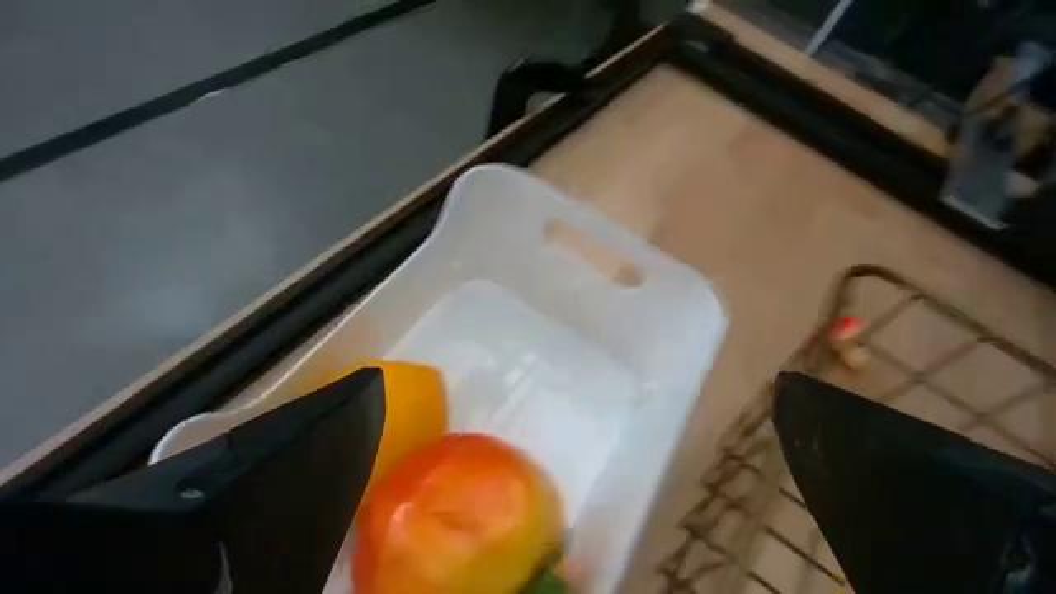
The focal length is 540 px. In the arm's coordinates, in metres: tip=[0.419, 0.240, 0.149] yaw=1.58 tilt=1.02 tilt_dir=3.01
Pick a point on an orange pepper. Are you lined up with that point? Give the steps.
Orange pepper: at (454, 515)
Spot straight below the gripper: (510, 515)
Gap right in the picture ≈ -0.019 m
Gap up in the picture ≈ -0.001 m
Picture right, in the arm's axes = (cos(yaw), sin(yaw)) = (cos(1.58), sin(1.58)) = (-0.009, 1.000)
Picture up, in the arm's axes = (-sin(yaw), cos(yaw)) = (-1.000, -0.009)
Move = gap right × picture right + gap up × picture up = -0.019 × (-0.009, 1.000) + (-0.001) × (-1.000, -0.009) = (0.001, -0.019) m
Goal = tip + move = (0.419, 0.240) + (0.001, -0.019) = (0.420, 0.221) m
Distance to move = √(0.001² + (-0.019)²) = 0.019 m
Lined up (within 0.02 m)? 0.019 < 0.02, so yes
